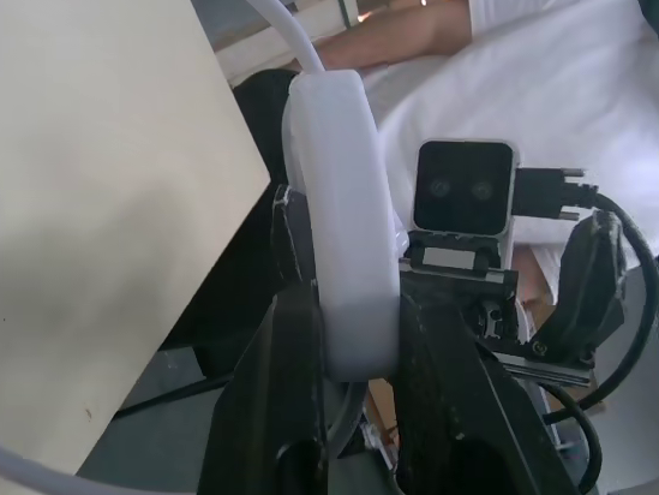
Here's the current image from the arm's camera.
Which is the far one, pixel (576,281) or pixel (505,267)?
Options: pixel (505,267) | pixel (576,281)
pixel (505,267)
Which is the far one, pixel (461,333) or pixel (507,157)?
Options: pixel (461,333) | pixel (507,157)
pixel (507,157)
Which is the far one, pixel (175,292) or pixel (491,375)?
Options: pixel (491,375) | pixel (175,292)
pixel (175,292)
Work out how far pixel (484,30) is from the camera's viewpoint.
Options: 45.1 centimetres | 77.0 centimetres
77.0 centimetres
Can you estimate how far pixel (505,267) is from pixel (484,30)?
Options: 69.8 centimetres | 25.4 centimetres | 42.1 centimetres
69.8 centimetres
